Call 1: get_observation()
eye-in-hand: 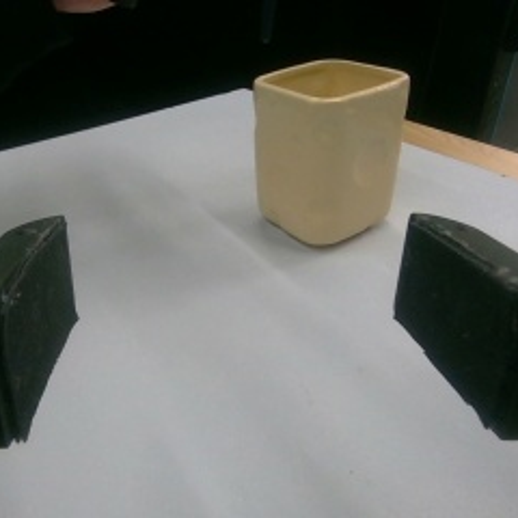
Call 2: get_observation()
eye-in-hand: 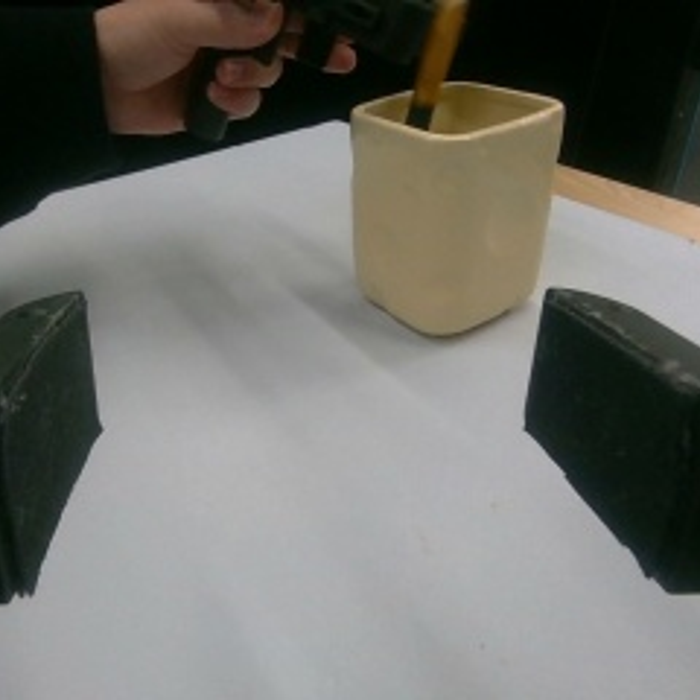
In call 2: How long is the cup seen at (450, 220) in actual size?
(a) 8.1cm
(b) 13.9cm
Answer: (b) 13.9cm
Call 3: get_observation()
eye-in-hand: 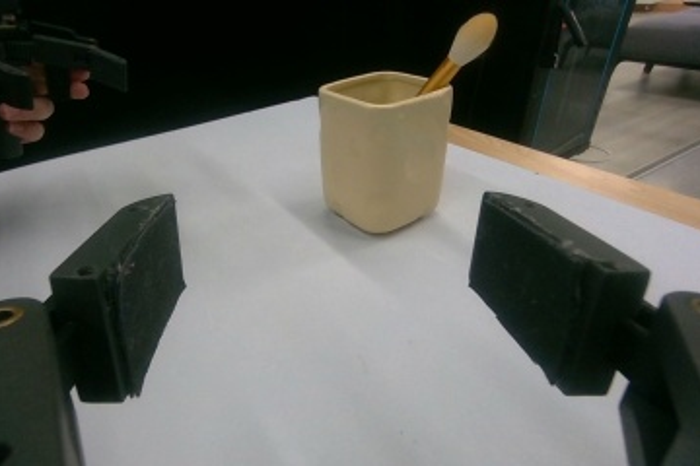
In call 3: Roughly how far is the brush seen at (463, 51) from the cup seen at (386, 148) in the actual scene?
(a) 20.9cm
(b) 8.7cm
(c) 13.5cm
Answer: (b) 8.7cm
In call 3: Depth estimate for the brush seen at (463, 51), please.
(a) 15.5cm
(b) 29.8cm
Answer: (b) 29.8cm
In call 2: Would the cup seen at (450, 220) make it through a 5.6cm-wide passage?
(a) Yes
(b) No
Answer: (b) No
